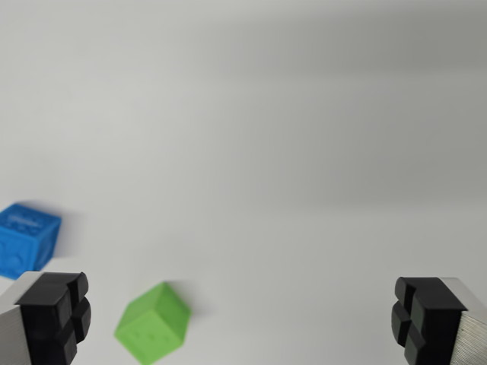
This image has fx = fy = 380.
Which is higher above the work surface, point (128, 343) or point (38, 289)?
point (38, 289)
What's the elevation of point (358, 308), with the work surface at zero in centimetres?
roughly 0.0 cm
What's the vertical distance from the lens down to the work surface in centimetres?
roughly 39.4 cm
